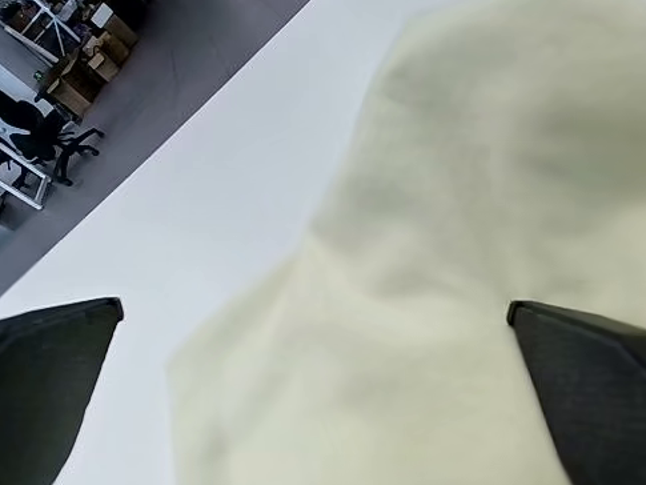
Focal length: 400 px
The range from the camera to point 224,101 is 12.7 inches.
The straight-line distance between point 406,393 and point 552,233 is 2.2 inches.
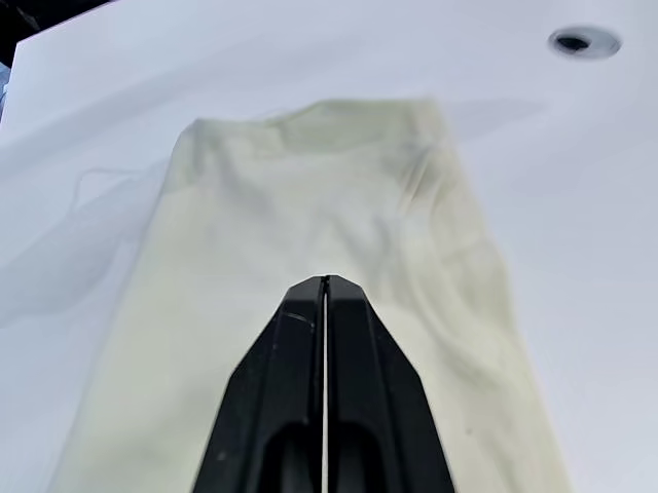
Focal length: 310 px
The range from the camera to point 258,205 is 9.1 inches.
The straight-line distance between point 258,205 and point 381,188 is 3.6 inches.
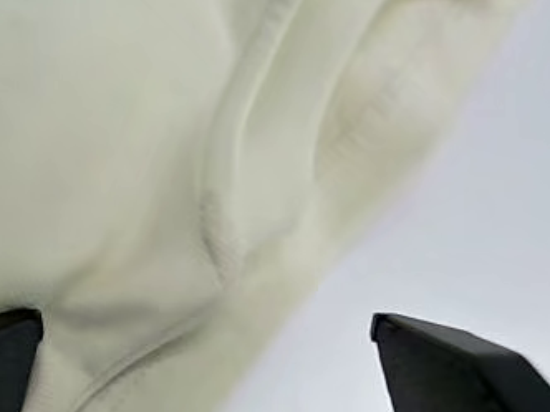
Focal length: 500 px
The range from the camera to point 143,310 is 3.6 inches.
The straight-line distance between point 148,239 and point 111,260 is 0.3 inches.
